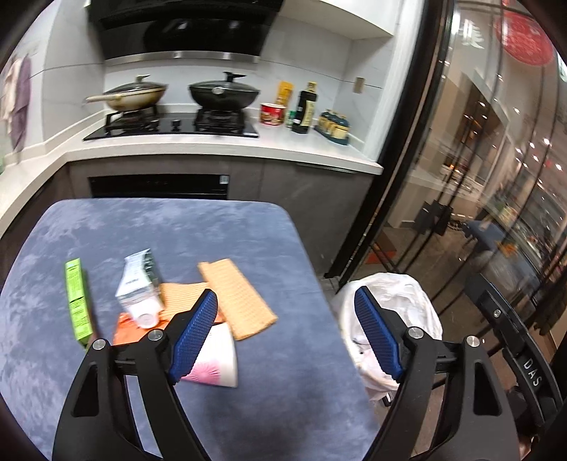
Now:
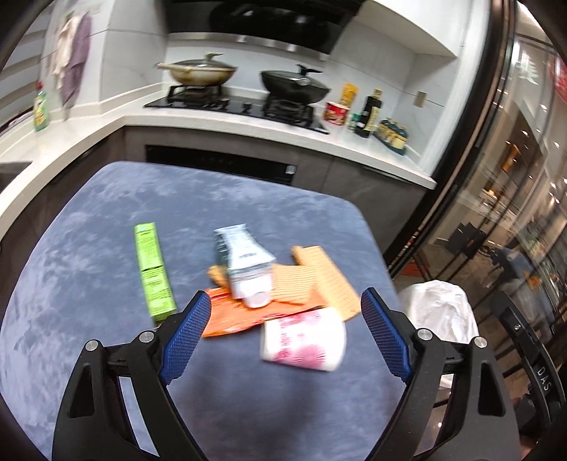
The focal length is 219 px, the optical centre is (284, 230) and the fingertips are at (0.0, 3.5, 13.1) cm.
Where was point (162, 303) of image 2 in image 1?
[83, 328]
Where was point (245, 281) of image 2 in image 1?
[133, 305]
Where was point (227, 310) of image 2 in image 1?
[131, 331]
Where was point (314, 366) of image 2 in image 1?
[211, 381]
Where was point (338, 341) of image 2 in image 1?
[229, 357]
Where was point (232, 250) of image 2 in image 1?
[124, 278]
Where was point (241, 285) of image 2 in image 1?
[131, 309]
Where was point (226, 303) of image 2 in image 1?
[131, 324]
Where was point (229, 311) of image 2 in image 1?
[132, 332]
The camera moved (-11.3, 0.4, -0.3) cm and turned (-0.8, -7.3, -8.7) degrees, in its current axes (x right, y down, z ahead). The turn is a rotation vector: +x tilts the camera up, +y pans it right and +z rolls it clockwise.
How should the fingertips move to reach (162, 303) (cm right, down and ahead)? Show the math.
Match in image 1: (83, 328)
Lens distortion: too large to triangulate
Estimated depth ≈ 20.0 cm
Right of the camera ≈ -13.2 cm
Down from the camera ≈ 7.9 cm
From the fingertips = (right, down, depth) - fingertips = (-13.2, 7.9, 20.0) - (0.0, 3.5, 13.1) = (-13.2, 4.4, 6.9) cm
Would closing now pinch that exact spot? no
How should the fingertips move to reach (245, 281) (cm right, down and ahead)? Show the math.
Match in image 1: (133, 305)
Lens distortion: too large to triangulate
Estimated depth ≈ 21.1 cm
Right of the camera = (x - centre x) * depth / focal length = (245 - 284) * 21.1 / 219 = -3.8 cm
Down from the camera = (y - centre y) * depth / focal length = (281 - 230) * 21.1 / 219 = 4.9 cm
From the fingertips = (right, down, depth) - fingertips = (-3.8, 4.9, 21.1) - (0.0, 3.5, 13.1) = (-3.8, 1.4, 8.0) cm
Would closing now pinch that exact spot? no
